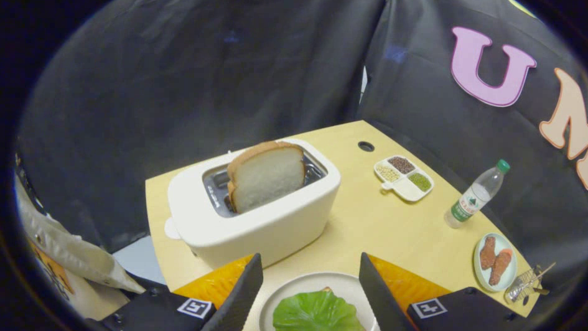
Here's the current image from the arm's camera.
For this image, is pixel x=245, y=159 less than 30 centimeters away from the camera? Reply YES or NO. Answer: YES
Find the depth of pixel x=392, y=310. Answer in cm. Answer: approximately 6.0 centimeters
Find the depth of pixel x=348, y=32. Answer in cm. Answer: approximately 59.4 centimeters
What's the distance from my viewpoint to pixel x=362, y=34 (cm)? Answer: approximately 59.6 centimeters
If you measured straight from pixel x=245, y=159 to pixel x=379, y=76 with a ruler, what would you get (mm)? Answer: approximately 739 millimeters
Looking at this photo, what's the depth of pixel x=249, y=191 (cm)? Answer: approximately 22.0 centimeters
